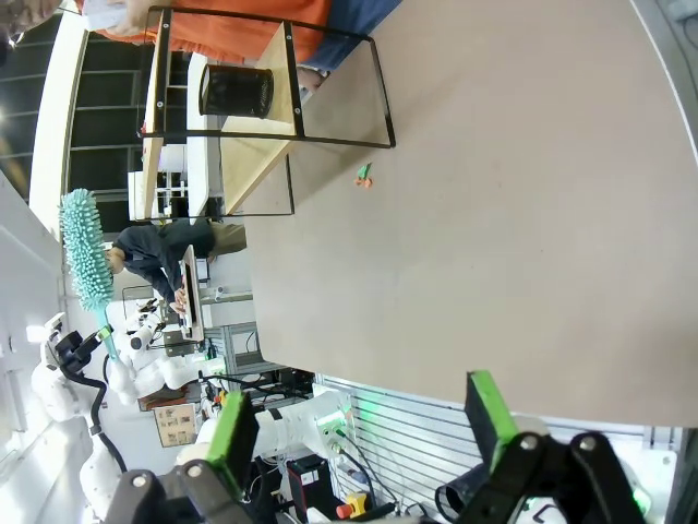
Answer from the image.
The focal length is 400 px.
depth check: the surface at (506, 137) vs the shelf near (256, 153), which is farther

The shelf near (256, 153).

Which is more close to camera, the surface at (524, 48) or the surface at (307, 161)?

The surface at (524, 48).

Does the surface at (195, 212) appear closer to the camera than the surface at (48, 143) in this picture? Write 1 for yes and 0 for no.

1

